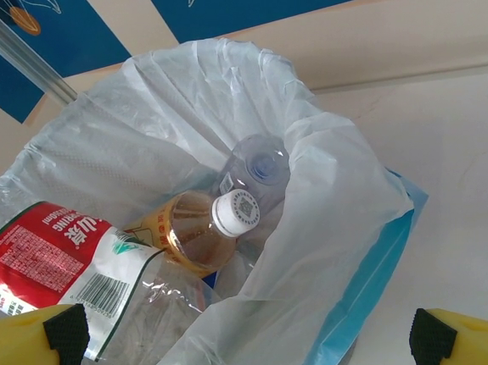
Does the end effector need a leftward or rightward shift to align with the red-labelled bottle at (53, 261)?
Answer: left
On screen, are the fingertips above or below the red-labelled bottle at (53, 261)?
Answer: below
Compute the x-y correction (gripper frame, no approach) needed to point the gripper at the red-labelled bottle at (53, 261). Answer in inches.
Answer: left by 4.8 in, down by 2.1 in
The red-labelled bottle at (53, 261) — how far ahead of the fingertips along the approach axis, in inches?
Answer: about 3.9 in
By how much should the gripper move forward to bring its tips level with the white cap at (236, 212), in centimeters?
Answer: about 12.8 cm
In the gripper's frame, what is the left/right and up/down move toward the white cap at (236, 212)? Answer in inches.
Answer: left by 0.3 in, down by 1.3 in
